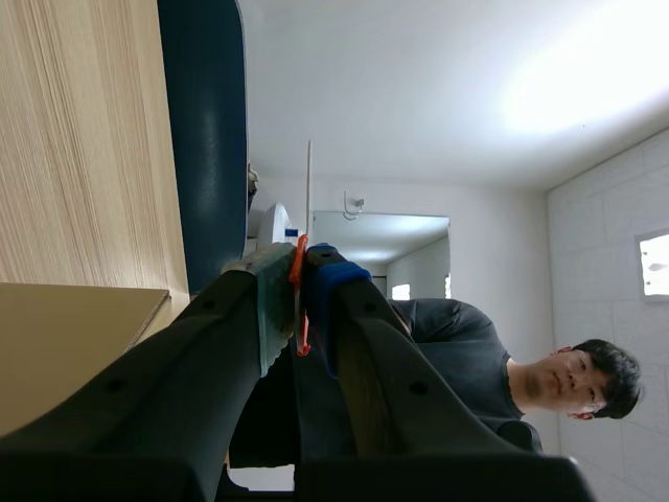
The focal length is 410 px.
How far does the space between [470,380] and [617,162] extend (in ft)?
5.879

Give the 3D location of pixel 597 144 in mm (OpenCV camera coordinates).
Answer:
(1297, -524, 2045)

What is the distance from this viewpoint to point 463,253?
8.833ft

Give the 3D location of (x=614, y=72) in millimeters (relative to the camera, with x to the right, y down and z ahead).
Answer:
(1006, -648, 1487)

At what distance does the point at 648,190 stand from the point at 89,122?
2307 millimetres

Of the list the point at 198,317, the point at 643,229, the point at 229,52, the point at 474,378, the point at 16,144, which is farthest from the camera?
the point at 643,229

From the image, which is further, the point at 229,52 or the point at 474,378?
the point at 474,378

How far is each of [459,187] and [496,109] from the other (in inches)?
38.68

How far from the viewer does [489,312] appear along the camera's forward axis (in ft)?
8.651

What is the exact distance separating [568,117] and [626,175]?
540mm

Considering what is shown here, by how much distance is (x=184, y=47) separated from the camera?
0.490 meters

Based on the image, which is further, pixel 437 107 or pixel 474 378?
pixel 437 107

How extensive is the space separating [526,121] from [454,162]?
0.548m

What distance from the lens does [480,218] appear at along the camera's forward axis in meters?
2.717

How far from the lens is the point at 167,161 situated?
0.492m

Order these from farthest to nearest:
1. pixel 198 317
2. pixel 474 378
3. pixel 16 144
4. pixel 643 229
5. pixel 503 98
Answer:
1. pixel 643 229
2. pixel 503 98
3. pixel 474 378
4. pixel 16 144
5. pixel 198 317

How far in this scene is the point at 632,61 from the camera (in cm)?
142.3

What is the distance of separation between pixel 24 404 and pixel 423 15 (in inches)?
56.45

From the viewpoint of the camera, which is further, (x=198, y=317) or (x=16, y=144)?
(x=16, y=144)

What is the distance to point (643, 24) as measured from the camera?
1259mm

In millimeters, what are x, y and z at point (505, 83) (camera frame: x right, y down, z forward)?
(648, -652, 1600)

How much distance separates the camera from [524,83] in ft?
5.202

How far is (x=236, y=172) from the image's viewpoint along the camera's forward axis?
2.021 ft
